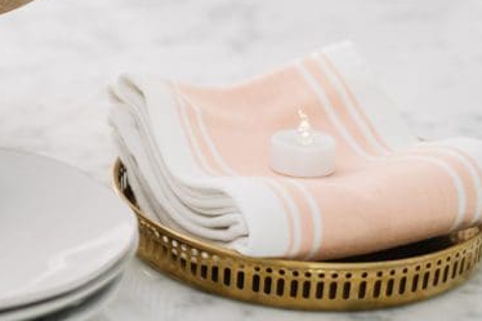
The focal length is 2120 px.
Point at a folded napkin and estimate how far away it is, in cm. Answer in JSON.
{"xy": [288, 213], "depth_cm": 112.9}
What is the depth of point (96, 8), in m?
1.637
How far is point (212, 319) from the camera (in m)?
1.137
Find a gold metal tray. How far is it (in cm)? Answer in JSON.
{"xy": [311, 277], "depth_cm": 113.6}
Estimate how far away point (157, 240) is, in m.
1.177
